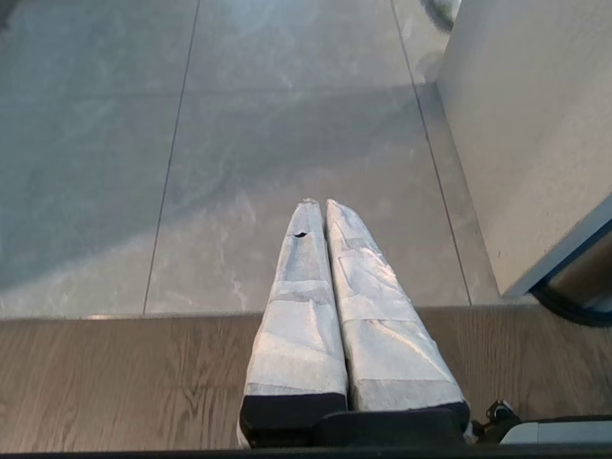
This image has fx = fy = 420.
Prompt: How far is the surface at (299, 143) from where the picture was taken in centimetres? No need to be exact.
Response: 99cm

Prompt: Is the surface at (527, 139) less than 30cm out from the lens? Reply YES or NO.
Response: NO

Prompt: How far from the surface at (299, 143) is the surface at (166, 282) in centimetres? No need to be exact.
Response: 45cm

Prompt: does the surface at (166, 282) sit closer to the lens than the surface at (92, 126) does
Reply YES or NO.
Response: YES

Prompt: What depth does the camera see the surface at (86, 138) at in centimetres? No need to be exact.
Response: 99cm

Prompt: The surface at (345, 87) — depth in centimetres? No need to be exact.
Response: 110cm

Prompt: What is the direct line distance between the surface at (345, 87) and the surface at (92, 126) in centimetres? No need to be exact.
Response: 66cm

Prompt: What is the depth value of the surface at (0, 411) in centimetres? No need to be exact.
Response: 66cm

